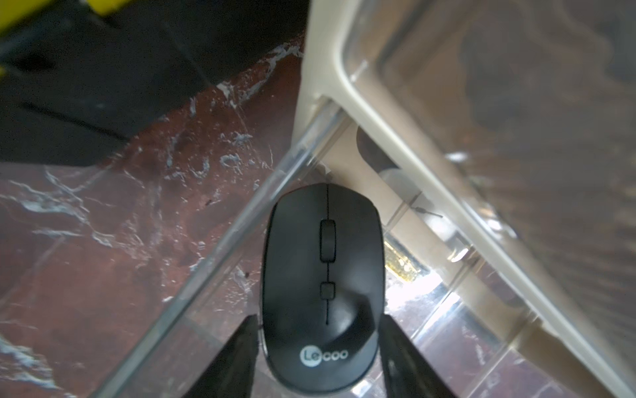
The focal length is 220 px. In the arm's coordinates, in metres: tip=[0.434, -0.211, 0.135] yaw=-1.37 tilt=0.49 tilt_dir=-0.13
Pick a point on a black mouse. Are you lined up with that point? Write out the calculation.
Black mouse: at (323, 269)
Spot straight below the gripper: (318, 324)
Gap right in the image ≈ 0.003 m
Gap up in the image ≈ 0.021 m
Image right, in the arm's axes = (cos(yaw), sin(yaw)) = (cos(-1.37), sin(-1.37)) = (0.199, -0.980)
Image up, in the arm's axes = (-sin(yaw), cos(yaw)) = (0.980, 0.199)
Move = gap right × image right + gap up × image up = 0.003 × (0.199, -0.980) + 0.021 × (0.980, 0.199) = (0.021, 0.001) m
New position = tip + move = (0.434, -0.211) + (0.021, 0.001) = (0.455, -0.210) m
Distance to move = √(0.021² + 0.001²) = 0.021 m
Lined up (within 0.02 m)? 0.021 ≥ 0.02, so no
